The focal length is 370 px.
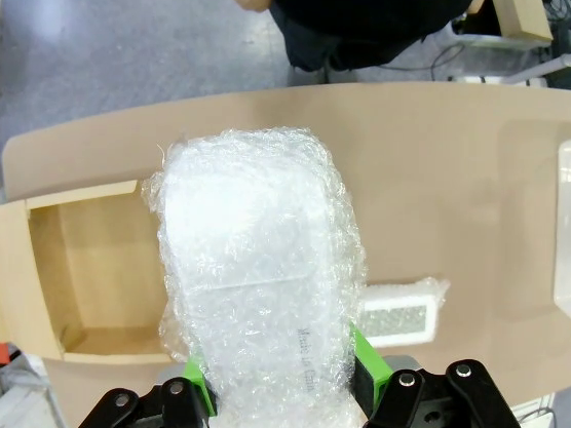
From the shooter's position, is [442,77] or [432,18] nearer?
[432,18]

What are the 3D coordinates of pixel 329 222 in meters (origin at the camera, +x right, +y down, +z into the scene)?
(0.012, 0.002, 0.101)

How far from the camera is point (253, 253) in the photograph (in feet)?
0.330

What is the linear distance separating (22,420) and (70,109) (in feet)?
4.672

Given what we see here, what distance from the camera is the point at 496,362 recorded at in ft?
1.829

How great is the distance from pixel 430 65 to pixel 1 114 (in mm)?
1898

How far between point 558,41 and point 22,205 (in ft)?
6.469

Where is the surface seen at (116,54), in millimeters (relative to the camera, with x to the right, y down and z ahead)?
(-683, -658, 1324)

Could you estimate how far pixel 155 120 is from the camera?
500mm

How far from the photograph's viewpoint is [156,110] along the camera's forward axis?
49.9cm

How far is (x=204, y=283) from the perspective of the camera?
103mm

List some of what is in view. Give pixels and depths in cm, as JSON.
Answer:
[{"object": "cardboard box", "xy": [86, 274], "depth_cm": 52.5}]

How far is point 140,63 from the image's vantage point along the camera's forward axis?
1.329m

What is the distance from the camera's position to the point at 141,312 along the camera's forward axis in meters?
0.532

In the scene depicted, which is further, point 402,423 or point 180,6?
point 180,6

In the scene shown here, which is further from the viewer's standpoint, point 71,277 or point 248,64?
point 248,64

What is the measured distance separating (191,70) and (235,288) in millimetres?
1401

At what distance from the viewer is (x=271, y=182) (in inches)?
3.92
